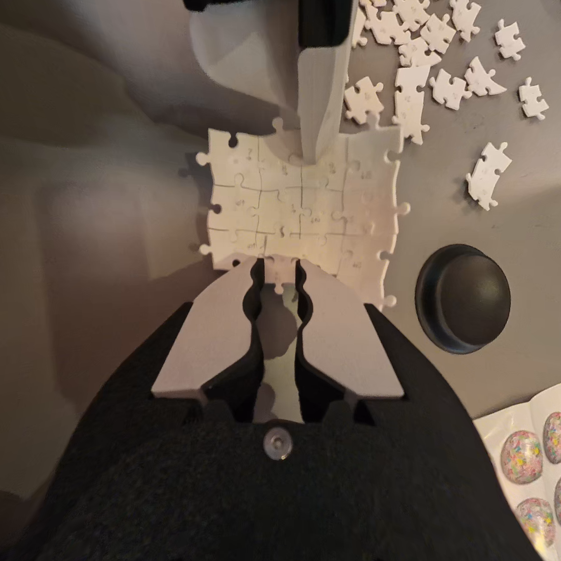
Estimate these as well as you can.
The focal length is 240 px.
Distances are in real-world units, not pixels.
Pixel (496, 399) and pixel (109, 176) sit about 13.3 inches from each other.
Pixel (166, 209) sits 5.8 inches from the camera.
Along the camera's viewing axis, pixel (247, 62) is 3.5 inches out.
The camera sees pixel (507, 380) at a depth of 8.2 inches.
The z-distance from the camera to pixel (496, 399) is 8.0 inches.
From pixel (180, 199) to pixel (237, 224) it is 1.7 inches.
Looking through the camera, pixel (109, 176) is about 5.5 inches away.
